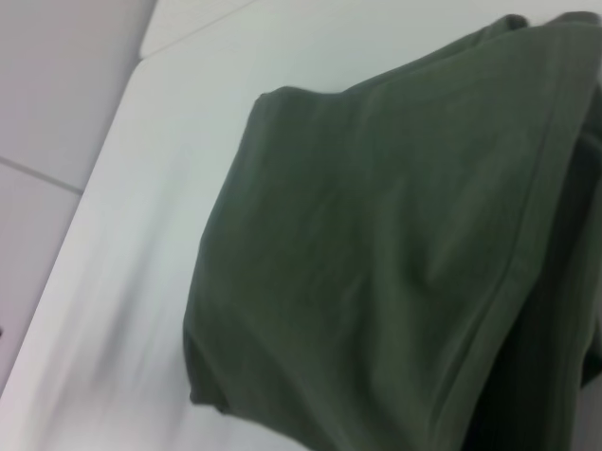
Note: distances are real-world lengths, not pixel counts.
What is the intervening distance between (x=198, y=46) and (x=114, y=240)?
0.781 ft

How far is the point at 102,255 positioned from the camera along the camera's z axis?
65.6 cm

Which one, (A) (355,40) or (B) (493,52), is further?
(A) (355,40)

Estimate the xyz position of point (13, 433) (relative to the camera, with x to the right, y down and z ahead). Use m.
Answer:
(-0.328, 0.238, 0.665)

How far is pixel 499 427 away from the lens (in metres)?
0.224

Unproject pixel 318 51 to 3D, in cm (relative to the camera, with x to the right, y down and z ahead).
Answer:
(1.3, -13.6, 44.9)

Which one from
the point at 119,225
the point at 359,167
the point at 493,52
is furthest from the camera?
the point at 119,225

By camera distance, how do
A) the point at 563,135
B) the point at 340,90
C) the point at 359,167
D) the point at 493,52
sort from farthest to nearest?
the point at 340,90
the point at 359,167
the point at 493,52
the point at 563,135

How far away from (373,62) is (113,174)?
0.451m

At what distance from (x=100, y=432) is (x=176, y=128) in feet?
1.018

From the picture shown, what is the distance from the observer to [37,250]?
77.2 cm

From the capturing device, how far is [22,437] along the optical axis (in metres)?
0.639

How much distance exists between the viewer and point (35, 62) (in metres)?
0.762

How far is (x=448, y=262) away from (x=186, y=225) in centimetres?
30.8

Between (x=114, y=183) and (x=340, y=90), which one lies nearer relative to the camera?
(x=340, y=90)

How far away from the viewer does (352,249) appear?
0.325m

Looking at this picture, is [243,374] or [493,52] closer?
[493,52]

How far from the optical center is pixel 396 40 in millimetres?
373

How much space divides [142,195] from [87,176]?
221 mm

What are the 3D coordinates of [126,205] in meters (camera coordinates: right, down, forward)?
(-0.198, -0.023, 0.657)

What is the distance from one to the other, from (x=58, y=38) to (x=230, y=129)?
1.313 feet

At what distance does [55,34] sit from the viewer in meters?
0.776

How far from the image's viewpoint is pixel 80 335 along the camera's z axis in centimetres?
61.9
